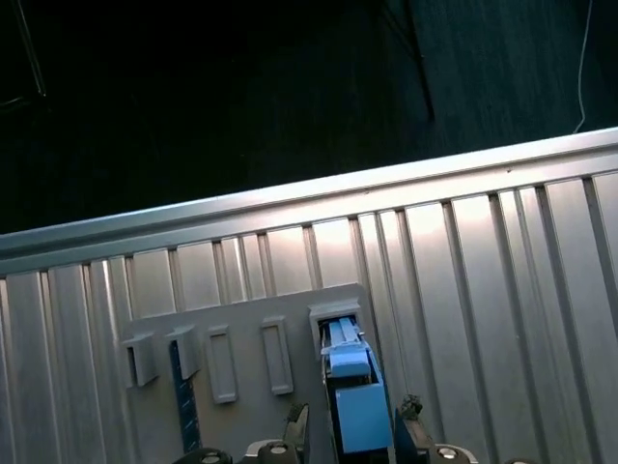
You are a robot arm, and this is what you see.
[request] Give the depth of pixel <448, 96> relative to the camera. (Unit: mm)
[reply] Close to 1095 millimetres.
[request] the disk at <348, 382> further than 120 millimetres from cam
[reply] yes
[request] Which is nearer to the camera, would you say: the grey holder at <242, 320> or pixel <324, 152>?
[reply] The grey holder at <242, 320>, by the look of it.
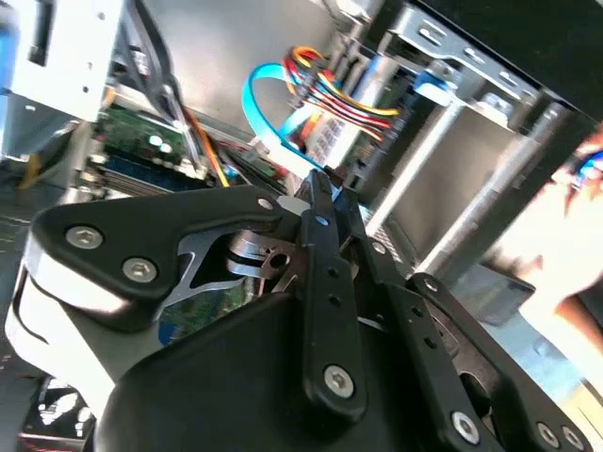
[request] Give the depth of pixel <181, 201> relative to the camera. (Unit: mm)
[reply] Close to 96 millimetres.
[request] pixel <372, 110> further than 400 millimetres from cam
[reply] no
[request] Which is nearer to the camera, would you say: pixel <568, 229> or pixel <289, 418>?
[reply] Pixel <289, 418>, by the look of it.
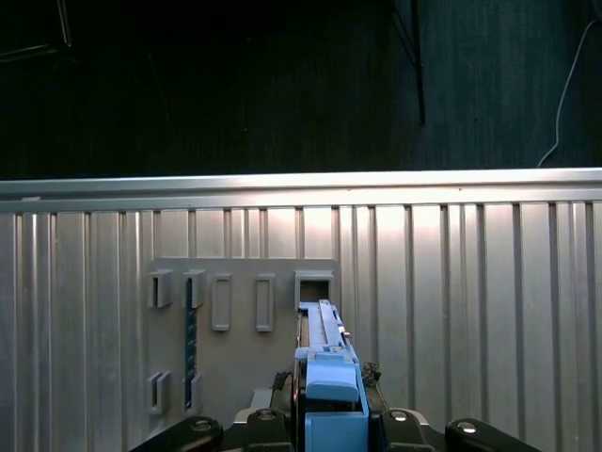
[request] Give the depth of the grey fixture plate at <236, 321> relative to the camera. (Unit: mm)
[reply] Close to 396 millimetres.
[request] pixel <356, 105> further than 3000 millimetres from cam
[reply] no
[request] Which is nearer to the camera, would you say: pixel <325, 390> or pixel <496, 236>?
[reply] Pixel <325, 390>, by the look of it.
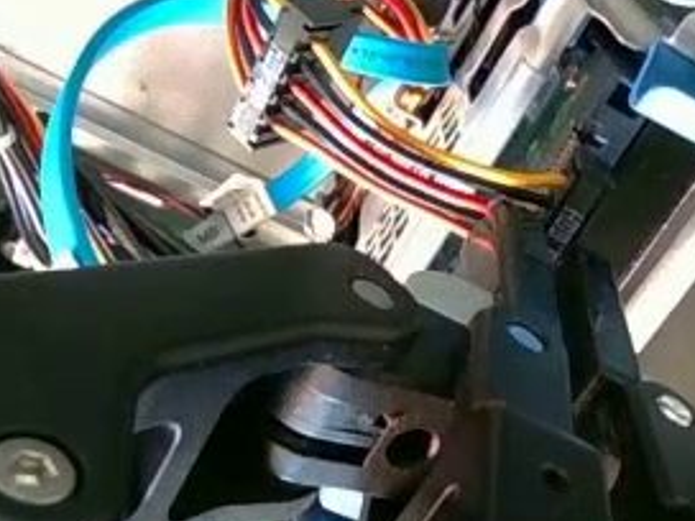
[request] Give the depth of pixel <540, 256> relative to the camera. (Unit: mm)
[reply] Close to 147 millimetres.
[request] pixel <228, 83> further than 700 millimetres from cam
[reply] no
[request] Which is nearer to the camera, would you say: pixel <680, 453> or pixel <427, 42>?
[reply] Pixel <680, 453>, by the look of it.
